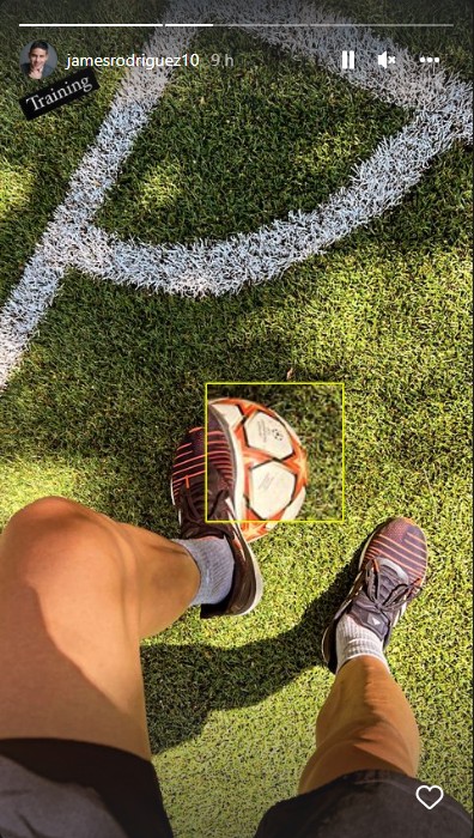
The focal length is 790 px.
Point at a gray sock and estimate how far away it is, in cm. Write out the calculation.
Position in the image: (211, 568)
Endpoints: (206, 536), (217, 601)
Size in pixels = √((217 - 206)² + (601 - 536)²) = 66 px
True size ≈ 10.1 cm
Depth = focal length · true size / size in pixels = 790 · 10.1 / 66 = 120.9 cm
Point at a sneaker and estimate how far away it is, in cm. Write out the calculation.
Position in the image: (214, 512)
Endpoints: (193, 429), (243, 613)
Size in pixels = √((243 - 193)² + (613 - 429)²) = 191 px
True size ≈ 29.5 cm
Depth = focal length · true size / size in pixels = 790 · 29.5 / 191 = 122.0 cm
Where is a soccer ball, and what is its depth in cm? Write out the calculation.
Position in the image: (262, 465)
Endpoints: (244, 399), (275, 524)
Size in pixels = √((275 - 244)² + (524 - 399)²) = 129 px
True size ≈ 19.5 cm
Depth = focal length · true size / size in pixels = 790 · 19.5 / 129 = 119.4 cm
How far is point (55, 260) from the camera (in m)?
1.202
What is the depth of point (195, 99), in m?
1.174
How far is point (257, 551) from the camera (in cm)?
123.0
